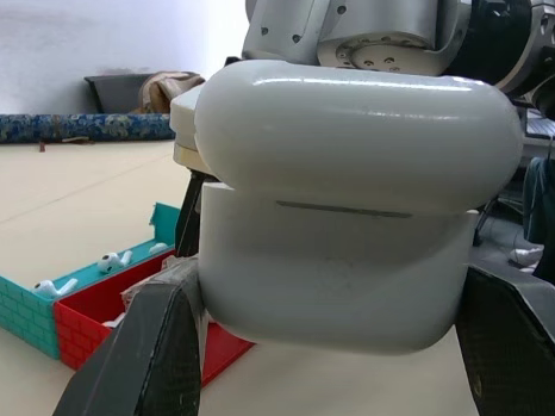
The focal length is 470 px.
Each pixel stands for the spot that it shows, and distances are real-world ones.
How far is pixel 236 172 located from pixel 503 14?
240 millimetres

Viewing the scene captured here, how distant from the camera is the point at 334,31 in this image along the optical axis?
250 mm

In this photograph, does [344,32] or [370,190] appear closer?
[370,190]

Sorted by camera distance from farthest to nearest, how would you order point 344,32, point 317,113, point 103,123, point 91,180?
point 103,123, point 91,180, point 344,32, point 317,113

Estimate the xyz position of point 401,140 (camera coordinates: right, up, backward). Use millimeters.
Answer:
(19, 10, -72)

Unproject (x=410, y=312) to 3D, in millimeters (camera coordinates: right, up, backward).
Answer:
(24, -19, -84)

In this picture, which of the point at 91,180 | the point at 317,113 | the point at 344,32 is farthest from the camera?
the point at 91,180

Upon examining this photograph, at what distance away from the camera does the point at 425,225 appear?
0.271 ft

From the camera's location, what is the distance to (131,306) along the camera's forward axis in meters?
0.076

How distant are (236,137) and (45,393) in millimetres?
201

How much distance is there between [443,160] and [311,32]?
19.6 cm

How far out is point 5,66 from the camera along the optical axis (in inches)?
35.02

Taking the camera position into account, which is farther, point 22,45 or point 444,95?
point 22,45

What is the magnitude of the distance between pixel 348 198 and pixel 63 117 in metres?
0.766

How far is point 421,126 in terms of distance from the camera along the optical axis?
7.1 centimetres

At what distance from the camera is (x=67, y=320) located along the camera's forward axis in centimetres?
22.9

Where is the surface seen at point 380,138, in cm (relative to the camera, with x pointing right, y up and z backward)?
(1.5, 1.0, -7.2)

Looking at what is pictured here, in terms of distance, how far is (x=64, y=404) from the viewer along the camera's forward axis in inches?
2.33

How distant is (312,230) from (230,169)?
0.062ft

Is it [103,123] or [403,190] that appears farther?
[103,123]

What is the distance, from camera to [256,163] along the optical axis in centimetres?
7.6

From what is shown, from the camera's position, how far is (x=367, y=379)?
9.47 inches

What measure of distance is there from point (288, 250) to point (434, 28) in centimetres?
21.2
